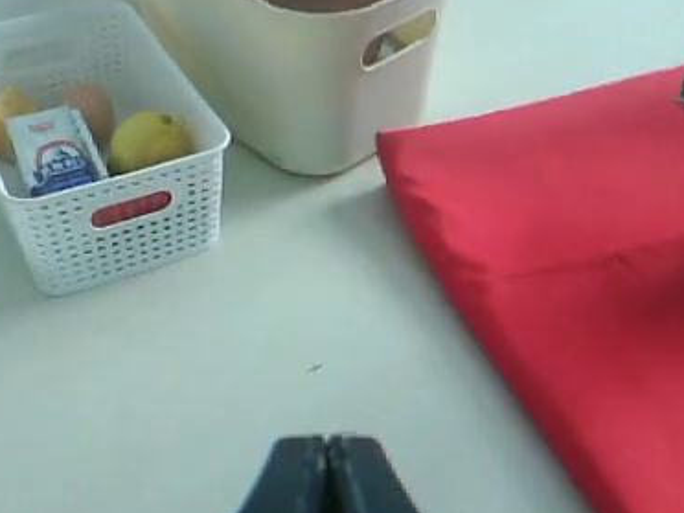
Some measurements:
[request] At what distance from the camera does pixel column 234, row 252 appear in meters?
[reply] It's 0.636m away.
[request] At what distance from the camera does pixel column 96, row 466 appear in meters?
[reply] It's 0.502m away.
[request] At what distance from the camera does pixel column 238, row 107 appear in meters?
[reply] It's 0.703m away.
